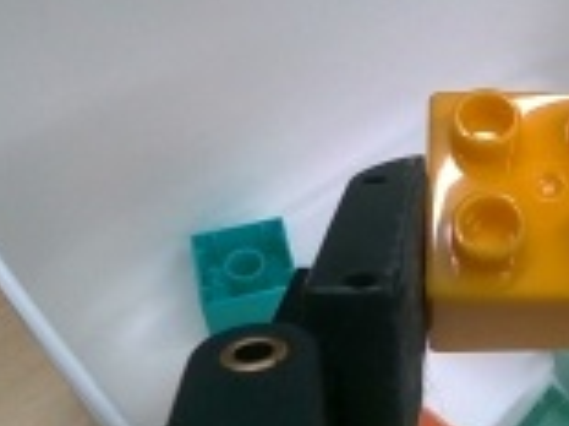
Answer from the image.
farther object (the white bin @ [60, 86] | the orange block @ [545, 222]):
the white bin
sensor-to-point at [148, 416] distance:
27.5 cm
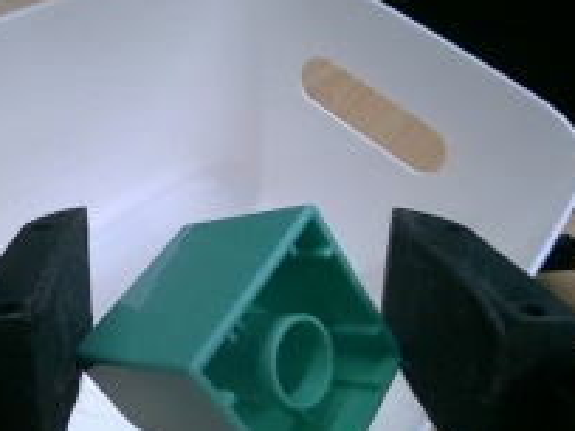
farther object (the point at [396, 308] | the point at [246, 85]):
the point at [246, 85]
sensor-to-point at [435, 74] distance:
28.0 cm
